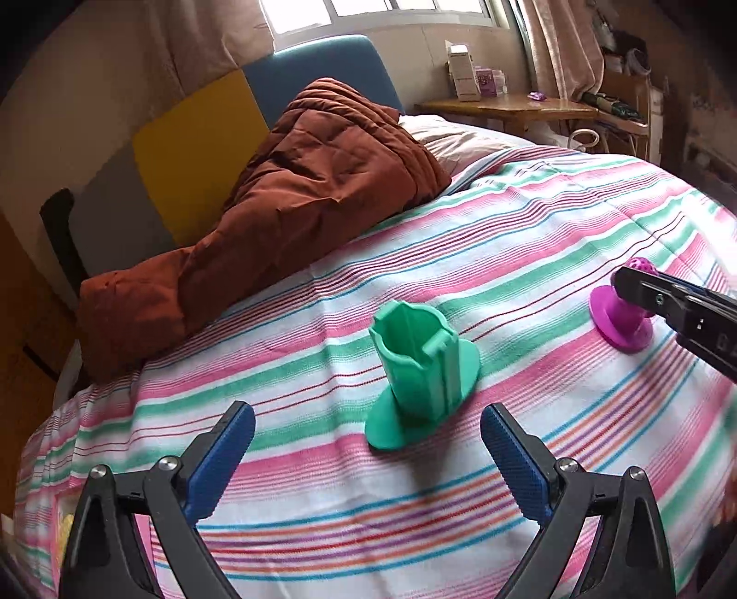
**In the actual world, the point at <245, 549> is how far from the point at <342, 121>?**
417 mm

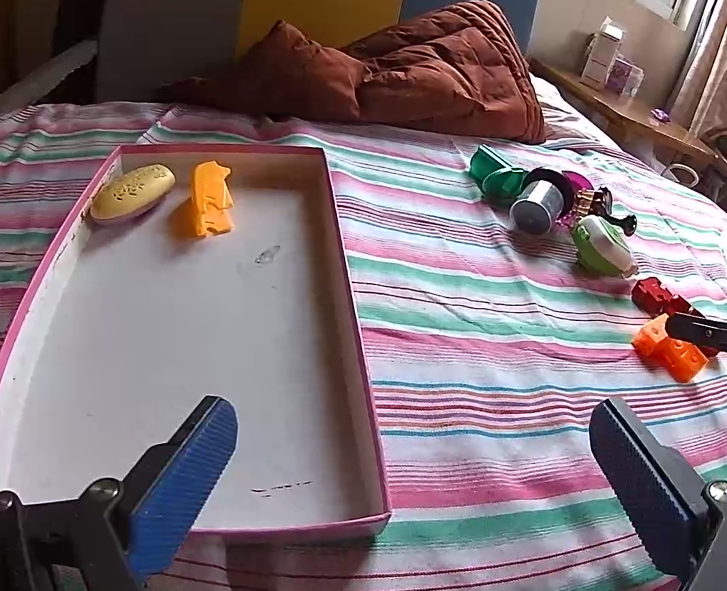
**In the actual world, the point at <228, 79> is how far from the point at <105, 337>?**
341 mm

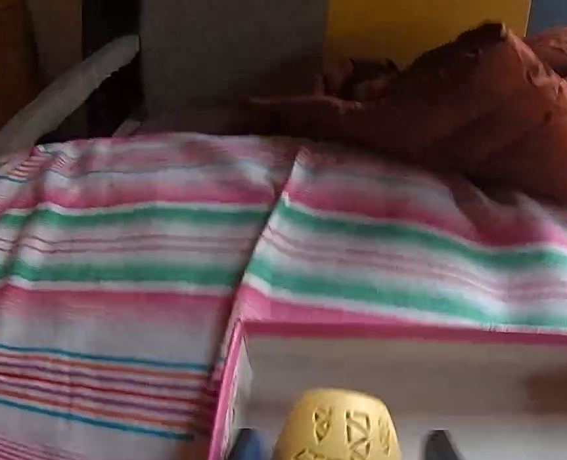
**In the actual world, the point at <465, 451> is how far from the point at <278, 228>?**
140 mm

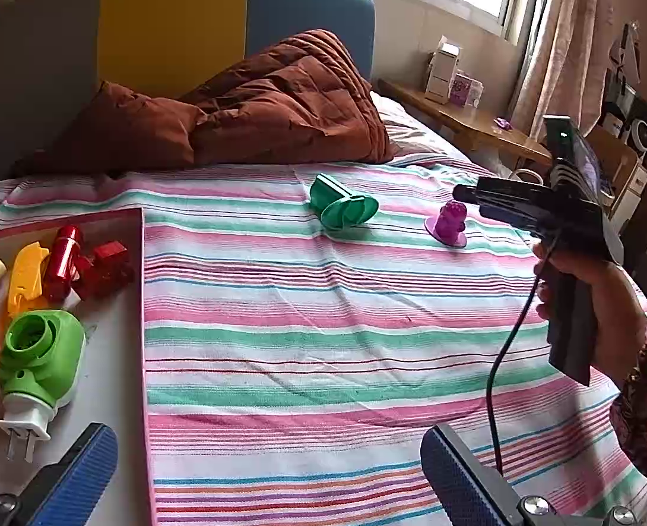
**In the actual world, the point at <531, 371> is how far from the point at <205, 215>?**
334 mm

